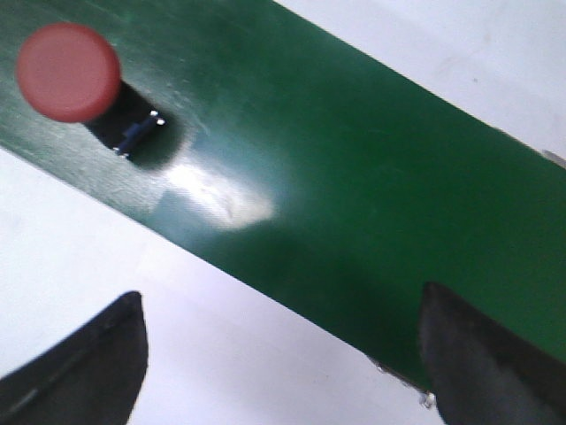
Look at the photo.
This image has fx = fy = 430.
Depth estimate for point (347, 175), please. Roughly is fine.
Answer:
24 centimeters
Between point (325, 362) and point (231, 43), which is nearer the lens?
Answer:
point (231, 43)
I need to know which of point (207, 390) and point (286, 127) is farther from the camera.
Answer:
point (207, 390)
